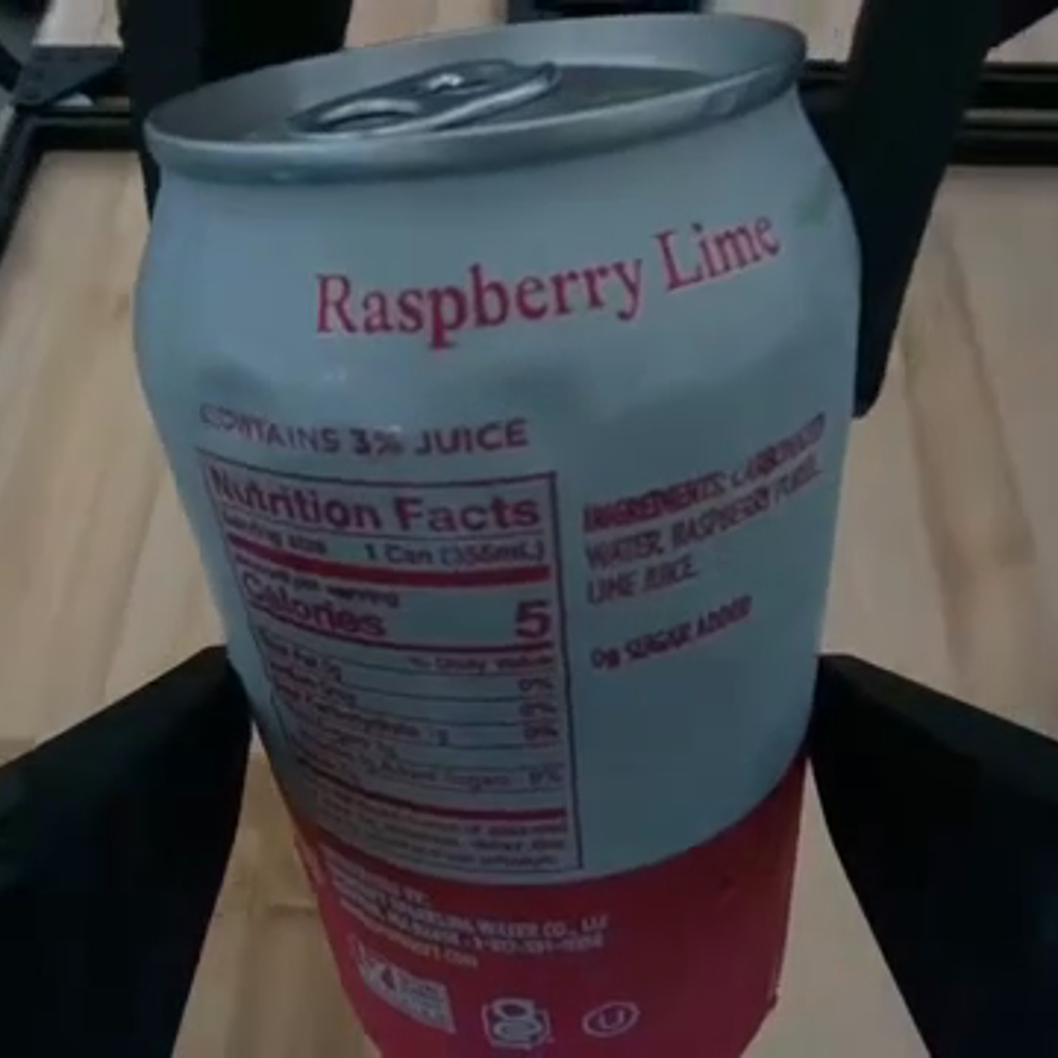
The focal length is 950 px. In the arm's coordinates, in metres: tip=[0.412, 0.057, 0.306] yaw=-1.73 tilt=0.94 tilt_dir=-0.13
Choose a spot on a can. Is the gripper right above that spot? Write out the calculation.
Can: pixel (518, 504)
Where the gripper would land: (552, 703)
Offset right in the picture: about -0.004 m
Offset up in the picture: about -0.008 m, after correcting for the viewing angle (in raw pixels, the point is above the landing spot)
Picture right, in the arm's axes = (cos(yaw), sin(yaw)) = (cos(-1.73), sin(-1.73)) = (-0.159, -0.987)
Picture up, in the arm's axes = (-sin(yaw), cos(yaw)) = (0.987, -0.159)
Move = offset right * picture right + offset up * picture up = -0.004 * (-0.159, -0.987) + (-0.008) * (0.987, -0.159) = (-0.007, 0.005) m
Target = tip + move = (0.412, 0.057) + (-0.007, 0.005) = (0.405, 0.062) m
Length of the move = sqrt((-0.007)^2 + 0.005^2) = 0.009 m
Lined up (within 0.02 m)? 0.009 < 0.02, so yes
